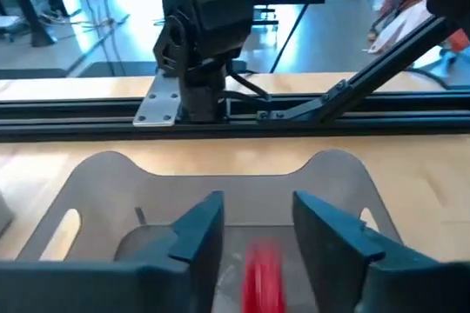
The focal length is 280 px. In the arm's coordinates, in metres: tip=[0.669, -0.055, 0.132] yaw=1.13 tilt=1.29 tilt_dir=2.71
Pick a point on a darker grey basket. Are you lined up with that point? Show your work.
Darker grey basket: pixel (102, 177)
Going straight down, the gripper lands: below the picture
Offset right in the picture ≈ -0.106 m
Offset up in the picture ≈ 0.077 m
Picture right, in the arm's axes = (cos(yaw), sin(yaw)) = (cos(1.13), sin(1.13)) = (0.427, 0.904)
Picture up, in the arm's axes = (-sin(yaw), cos(yaw)) = (-0.904, 0.427)
Move = offset right × picture right + offset up × picture up = -0.106 × (0.427, 0.904) + 0.077 × (-0.904, 0.427) = (-0.115, -0.063) m
Target = tip + move = (0.669, -0.055) + (-0.115, -0.063) = (0.554, -0.118) m
Distance to move = √((-0.115)² + (-0.063)²) = 0.131 m
Lined up (within 0.02 m)? 0.131 ≥ 0.02, so no
